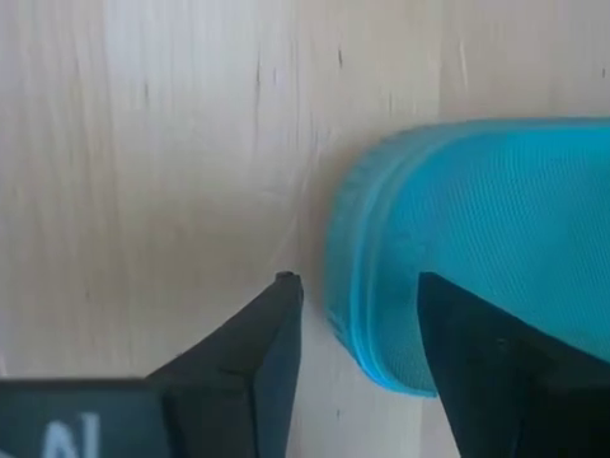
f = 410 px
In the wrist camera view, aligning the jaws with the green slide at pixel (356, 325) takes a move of 2 mm to the left and 8 mm down.
